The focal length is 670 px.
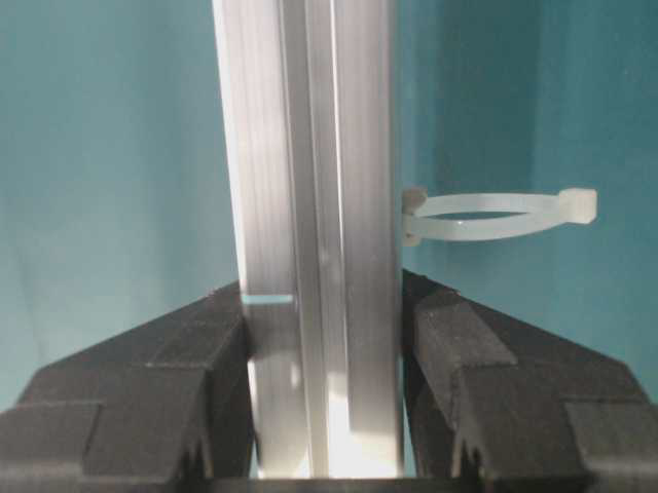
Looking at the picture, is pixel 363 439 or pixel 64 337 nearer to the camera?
pixel 363 439

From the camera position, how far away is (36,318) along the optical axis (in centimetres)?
33.0

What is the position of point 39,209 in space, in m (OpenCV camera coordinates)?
(-0.132, -0.023, 0.311)

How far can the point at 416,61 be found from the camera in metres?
0.275

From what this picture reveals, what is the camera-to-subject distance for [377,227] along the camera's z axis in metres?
0.114

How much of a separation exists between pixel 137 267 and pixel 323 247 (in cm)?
22.0

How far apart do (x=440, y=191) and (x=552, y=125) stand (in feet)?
0.175

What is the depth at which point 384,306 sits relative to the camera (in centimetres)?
11.7

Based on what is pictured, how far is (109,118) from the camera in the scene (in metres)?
0.294

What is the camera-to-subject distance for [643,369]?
0.312 meters

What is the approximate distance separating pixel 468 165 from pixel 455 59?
0.148ft

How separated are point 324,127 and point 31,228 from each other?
0.803 feet

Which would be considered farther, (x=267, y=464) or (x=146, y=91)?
(x=146, y=91)

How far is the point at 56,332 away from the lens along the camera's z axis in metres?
0.332

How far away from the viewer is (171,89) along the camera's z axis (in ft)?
0.947

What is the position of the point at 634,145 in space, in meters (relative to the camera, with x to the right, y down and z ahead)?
(0.129, -0.047, 0.279)

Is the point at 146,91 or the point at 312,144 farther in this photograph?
the point at 146,91

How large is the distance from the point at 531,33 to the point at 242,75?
196 mm

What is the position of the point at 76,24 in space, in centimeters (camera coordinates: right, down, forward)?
(-10.4, -9.8, 28.1)

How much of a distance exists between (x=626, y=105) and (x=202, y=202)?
0.607 ft

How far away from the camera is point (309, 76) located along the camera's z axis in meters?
0.110
